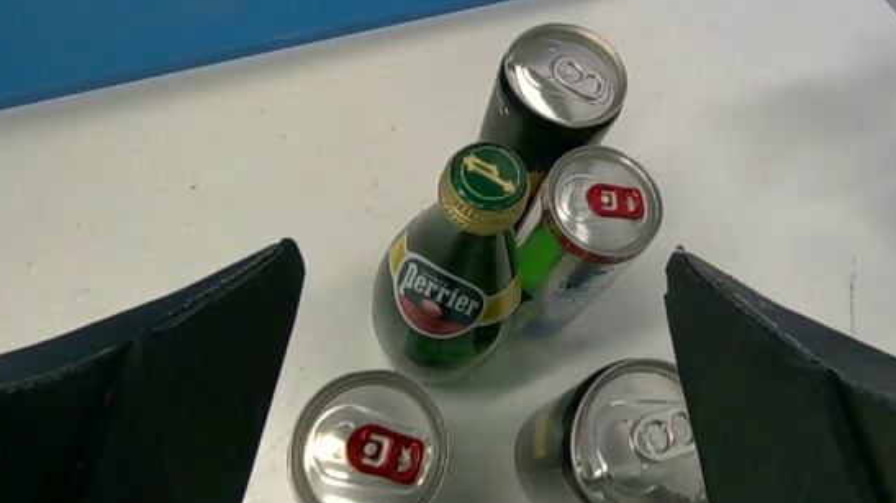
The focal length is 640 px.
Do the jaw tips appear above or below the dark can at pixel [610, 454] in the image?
above
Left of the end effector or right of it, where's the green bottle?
left
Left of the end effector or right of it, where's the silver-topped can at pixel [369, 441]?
left
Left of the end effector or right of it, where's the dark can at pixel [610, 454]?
right
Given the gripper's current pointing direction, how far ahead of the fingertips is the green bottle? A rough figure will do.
4 centimeters
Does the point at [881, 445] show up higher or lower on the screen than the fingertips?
lower
